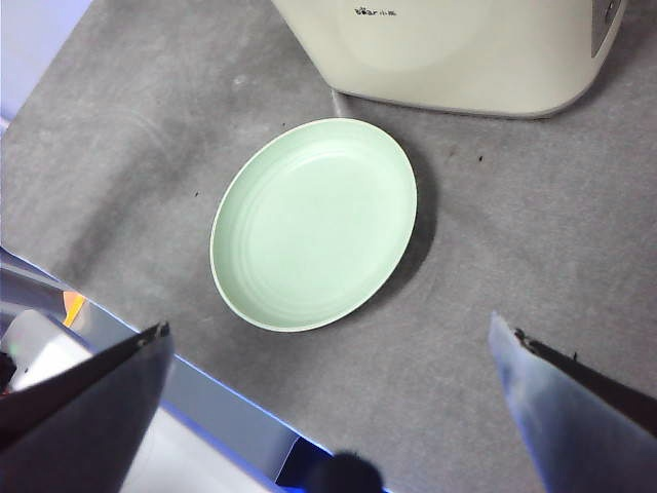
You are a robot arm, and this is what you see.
Q1. Does the round mint-green plate @ (x=315, y=220) lie beyond 300 mm of the camera? Yes or no?
A1. yes

Q2. What's the depth of the spot at pixel (x=119, y=174) in this frame? [mm] Tell me briefly.
A2. About 576 mm from the camera.

Q3. am i right that the spot at pixel (x=616, y=373) is further from camera than the spot at pixel (x=308, y=364)
Yes or no?
A3. no

Q4. As seen in the photo, which lies farther from the camera: the spot at pixel (x=133, y=60) or the spot at pixel (x=584, y=419)? Tell me briefly.
A4. Looks like the spot at pixel (x=133, y=60).

Q5. i need the depth for the spot at pixel (x=473, y=79)
[mm] Tell me briefly.
A5. Depth: 344 mm.

Q6. what depth is the spot at pixel (x=134, y=137) at
[mm] Tell me briefly.
A6. 593 mm.

